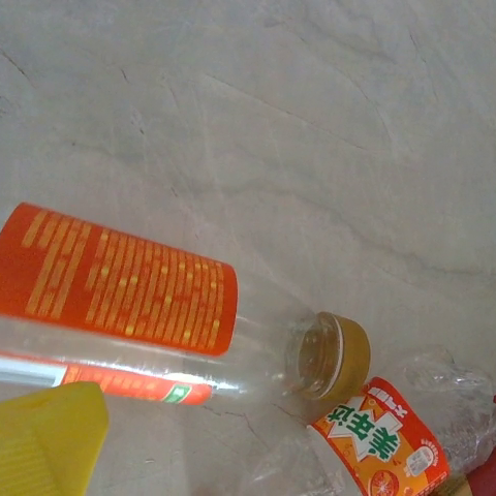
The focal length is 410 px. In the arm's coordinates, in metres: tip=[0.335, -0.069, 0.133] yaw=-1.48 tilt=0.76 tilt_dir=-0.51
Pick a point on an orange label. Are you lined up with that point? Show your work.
Orange label: at (392, 457)
Spot straight below the gripper: (195, 356)
Gap right in the image ≈ 0.071 m
Gap up in the image ≈ -0.041 m
Image right, in the arm's axes = (cos(yaw), sin(yaw)) = (cos(-1.48), sin(-1.48)) = (0.091, -0.996)
Image up, in the arm's axes = (-sin(yaw), cos(yaw)) = (0.996, 0.091)
Move = gap right × image right + gap up × image up = 0.071 × (0.091, -0.996) + (-0.041) × (0.996, 0.091) = (-0.034, -0.074) m
Goal = tip + move = (0.335, -0.069) + (-0.034, -0.074) = (0.301, -0.143) m
Distance to move = √((-0.034)² + (-0.074)²) = 0.081 m
Lined up (within 0.02 m)? 0.081 ≥ 0.02, so no
